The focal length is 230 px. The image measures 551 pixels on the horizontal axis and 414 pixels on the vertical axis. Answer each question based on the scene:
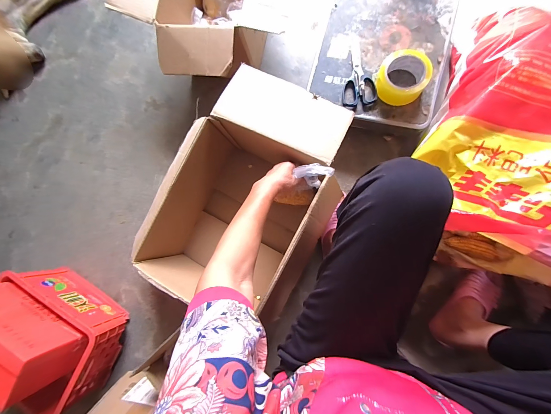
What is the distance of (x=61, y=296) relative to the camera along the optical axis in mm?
665

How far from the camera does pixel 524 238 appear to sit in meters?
0.38

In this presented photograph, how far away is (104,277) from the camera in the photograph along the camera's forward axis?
762mm

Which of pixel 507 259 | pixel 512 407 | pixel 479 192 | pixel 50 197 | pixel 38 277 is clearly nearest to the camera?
pixel 512 407

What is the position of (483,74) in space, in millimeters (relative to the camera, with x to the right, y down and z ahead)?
(424, -270, 475)

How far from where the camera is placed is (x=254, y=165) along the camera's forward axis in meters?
0.70

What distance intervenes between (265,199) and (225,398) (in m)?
0.29

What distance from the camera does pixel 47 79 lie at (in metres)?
0.86

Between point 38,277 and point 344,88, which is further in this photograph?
point 38,277

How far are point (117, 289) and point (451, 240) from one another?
973mm

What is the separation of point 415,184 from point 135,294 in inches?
32.44

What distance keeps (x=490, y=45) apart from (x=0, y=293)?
4.210ft

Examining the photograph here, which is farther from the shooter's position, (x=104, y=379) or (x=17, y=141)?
(x=17, y=141)

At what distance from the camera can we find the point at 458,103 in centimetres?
50.6

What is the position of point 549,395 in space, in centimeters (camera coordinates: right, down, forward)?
(35.3, 24.3, 30.0)

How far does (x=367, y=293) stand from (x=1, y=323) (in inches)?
31.21

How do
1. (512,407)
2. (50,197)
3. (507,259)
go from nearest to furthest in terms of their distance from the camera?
(512,407) < (507,259) < (50,197)

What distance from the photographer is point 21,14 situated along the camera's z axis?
87.5 centimetres

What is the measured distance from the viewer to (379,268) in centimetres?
26.5

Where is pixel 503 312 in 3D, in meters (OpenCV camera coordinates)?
(0.594, 0.275, 0.607)

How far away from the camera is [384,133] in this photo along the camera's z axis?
25.83 inches

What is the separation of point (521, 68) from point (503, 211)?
26.9cm

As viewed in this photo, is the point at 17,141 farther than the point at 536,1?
Yes
